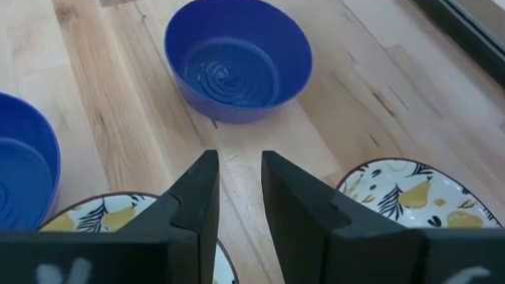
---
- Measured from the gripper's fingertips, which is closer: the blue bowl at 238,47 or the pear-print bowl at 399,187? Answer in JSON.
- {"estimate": "pear-print bowl"}
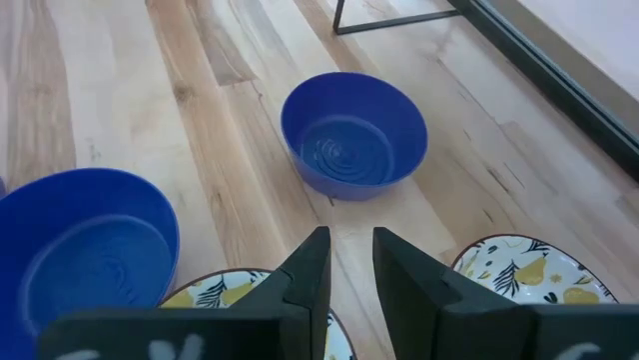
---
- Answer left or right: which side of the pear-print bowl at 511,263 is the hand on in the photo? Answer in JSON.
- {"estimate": "left"}
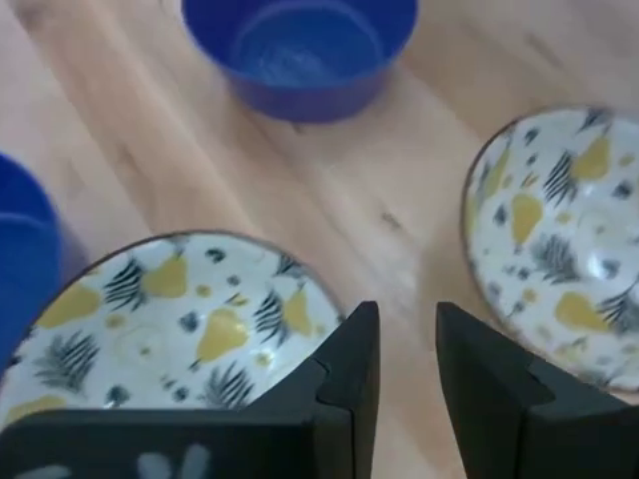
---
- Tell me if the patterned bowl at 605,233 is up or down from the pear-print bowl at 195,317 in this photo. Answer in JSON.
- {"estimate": "up"}
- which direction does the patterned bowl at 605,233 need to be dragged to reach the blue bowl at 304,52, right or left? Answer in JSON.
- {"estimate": "left"}
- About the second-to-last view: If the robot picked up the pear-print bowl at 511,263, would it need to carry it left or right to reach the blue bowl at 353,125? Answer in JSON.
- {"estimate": "left"}
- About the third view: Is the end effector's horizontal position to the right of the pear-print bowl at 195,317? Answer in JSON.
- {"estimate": true}
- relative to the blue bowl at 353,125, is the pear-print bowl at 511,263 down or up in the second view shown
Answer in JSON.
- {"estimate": "down"}
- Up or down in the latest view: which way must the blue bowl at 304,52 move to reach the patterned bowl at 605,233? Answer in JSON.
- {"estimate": "down"}
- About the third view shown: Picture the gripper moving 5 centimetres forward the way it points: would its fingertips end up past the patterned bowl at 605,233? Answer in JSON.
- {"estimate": false}
